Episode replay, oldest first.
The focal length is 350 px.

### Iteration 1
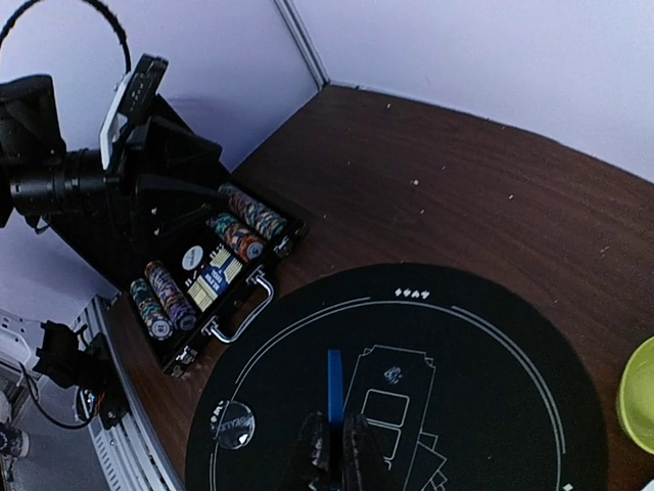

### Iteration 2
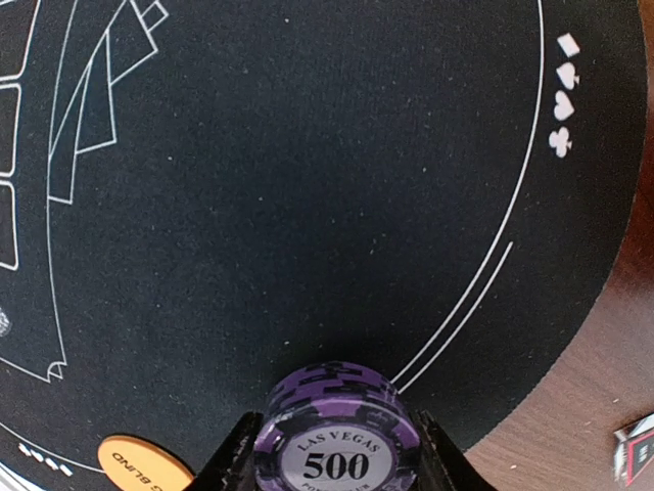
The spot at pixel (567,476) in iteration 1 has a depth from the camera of 21.9 cm.
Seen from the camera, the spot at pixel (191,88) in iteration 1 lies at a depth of 59.9 cm.
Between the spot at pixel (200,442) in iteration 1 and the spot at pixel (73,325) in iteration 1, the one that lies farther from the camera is the spot at pixel (73,325) in iteration 1.
